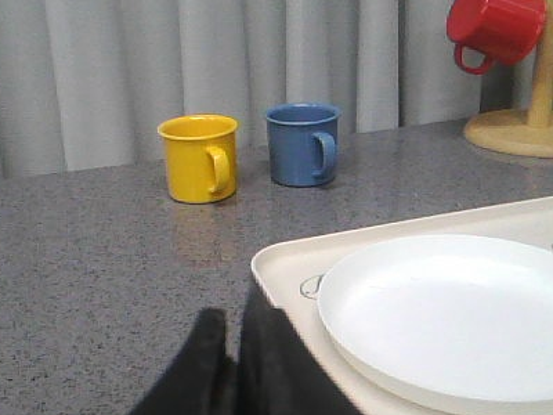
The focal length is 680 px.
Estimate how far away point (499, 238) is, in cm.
53.4
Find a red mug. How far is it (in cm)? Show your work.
Pixel: (498, 21)
Opposite edges: (449, 18), (536, 42)
Span in the image = sqrt((536 - 449)**2 + (42 - 18)**2) = 90 px
Physical span ~ 9.2 cm
Depth = focal length * physical span / span in the image = 680 * 9.2 / 90 = 69.5 cm
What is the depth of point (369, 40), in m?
0.79
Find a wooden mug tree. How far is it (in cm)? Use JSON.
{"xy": [544, 132], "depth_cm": 75.3}
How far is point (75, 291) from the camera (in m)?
0.50
